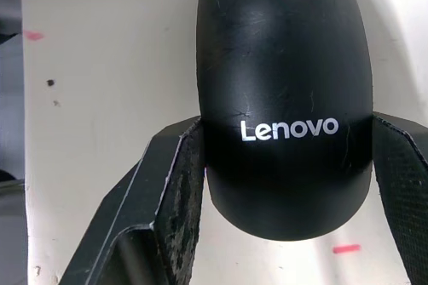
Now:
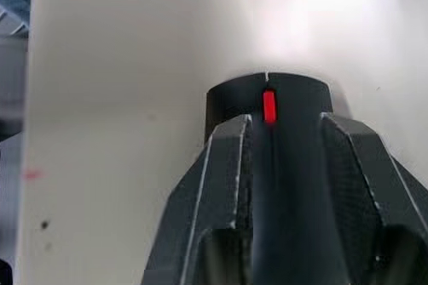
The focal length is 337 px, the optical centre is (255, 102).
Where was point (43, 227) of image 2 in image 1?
[50, 84]
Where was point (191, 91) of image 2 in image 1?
out of view
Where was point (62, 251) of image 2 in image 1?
[68, 107]
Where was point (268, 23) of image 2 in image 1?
out of view
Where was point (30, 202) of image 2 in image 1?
[33, 62]
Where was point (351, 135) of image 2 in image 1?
on the gripper
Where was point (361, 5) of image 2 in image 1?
out of view
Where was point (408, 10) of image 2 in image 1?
out of view
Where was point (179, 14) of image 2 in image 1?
out of view
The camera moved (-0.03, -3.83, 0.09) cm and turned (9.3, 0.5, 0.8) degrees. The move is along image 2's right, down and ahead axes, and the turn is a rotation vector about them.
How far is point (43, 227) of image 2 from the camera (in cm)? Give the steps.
Same point in image 1: (50, 84)
Lens distortion: small
Without the rotation = (50, 84) rotated by (-9.3, -0.5, -0.8) degrees = (45, 142)
Disparity in y = 142 - 227 = -85 px
Pixels from centre = 142 - 102 = 40 px
Depth = (focal length × move down - pixels from centre × move ahead) / disparity = (337 × (-3.83) - 40 × 0.09) / (-85) = (-1290.71 - 3.6) / (-85) = -1294.31 / (-85) = 15.2 cm
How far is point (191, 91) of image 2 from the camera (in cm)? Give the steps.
Same point in image 1: out of view, so can't triangulate
Estimated depth ≈ 16.8 cm
